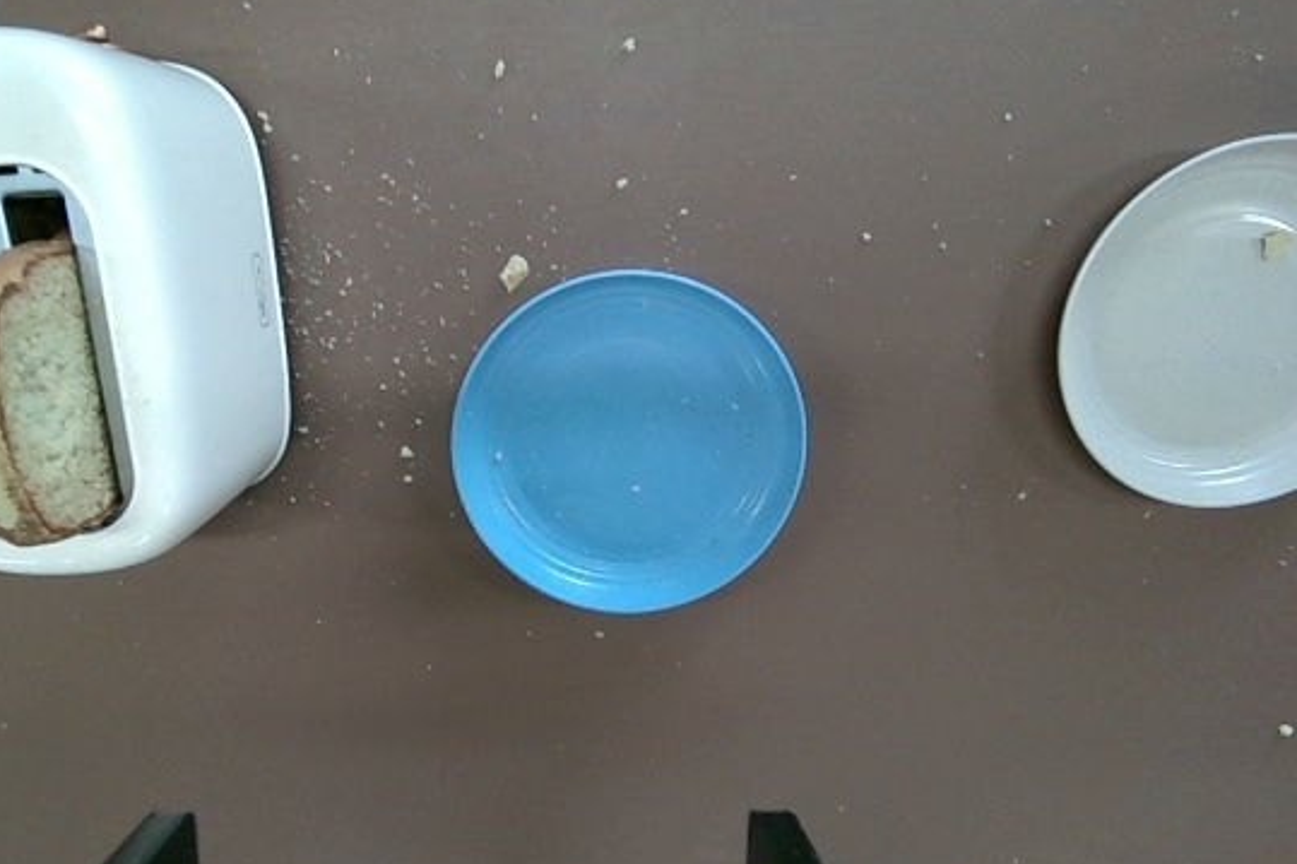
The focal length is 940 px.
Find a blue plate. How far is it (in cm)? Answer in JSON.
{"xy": [631, 410], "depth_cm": 53.4}
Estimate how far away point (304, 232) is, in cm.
51.6
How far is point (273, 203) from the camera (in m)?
0.51
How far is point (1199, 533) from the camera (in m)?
0.55
